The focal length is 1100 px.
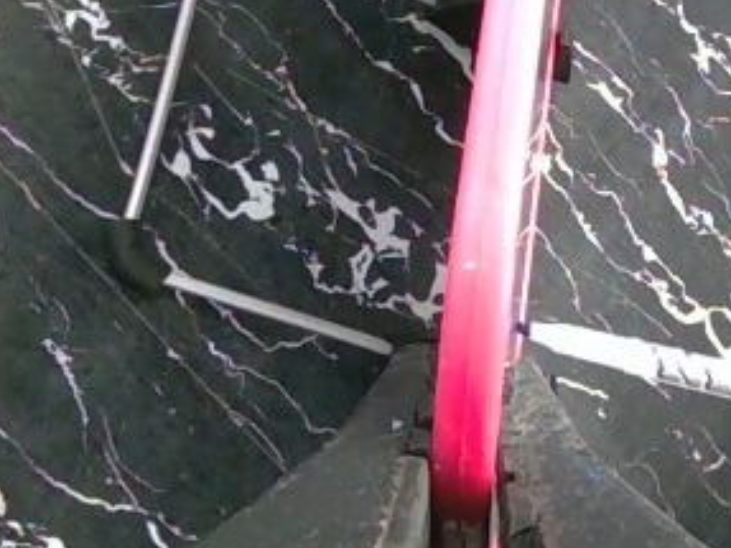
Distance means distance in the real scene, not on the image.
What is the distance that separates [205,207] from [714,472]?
0.256m

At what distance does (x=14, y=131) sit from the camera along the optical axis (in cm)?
35.0

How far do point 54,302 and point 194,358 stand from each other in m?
0.047

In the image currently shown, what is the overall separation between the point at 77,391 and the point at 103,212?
0.190ft

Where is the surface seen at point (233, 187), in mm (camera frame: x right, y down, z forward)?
(-44, -30, 386)

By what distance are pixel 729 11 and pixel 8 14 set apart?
403mm

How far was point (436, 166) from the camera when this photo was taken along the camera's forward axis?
441 millimetres

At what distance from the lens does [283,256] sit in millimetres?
390

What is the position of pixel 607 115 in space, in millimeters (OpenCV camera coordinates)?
(115, -74, 510)

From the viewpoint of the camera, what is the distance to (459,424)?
10.5cm

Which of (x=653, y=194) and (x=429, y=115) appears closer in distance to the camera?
(x=429, y=115)

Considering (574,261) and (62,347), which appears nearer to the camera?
(62,347)

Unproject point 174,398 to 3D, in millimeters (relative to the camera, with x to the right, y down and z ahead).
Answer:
(-58, 39, 352)

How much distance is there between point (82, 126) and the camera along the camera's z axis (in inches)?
14.28

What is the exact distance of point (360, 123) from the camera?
42.6cm

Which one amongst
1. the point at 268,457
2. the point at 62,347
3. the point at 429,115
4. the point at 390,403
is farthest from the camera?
the point at 429,115

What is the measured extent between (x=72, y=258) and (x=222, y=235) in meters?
0.052

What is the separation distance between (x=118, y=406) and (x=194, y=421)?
2.5 cm

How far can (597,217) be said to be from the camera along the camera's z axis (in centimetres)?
48.5

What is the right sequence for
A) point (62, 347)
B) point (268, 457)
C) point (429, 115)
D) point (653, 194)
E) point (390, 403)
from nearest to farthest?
point (390, 403) < point (62, 347) < point (268, 457) < point (429, 115) < point (653, 194)

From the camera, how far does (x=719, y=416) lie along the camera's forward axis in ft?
1.608

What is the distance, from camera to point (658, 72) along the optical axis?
544 millimetres

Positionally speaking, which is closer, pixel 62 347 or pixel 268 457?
pixel 62 347
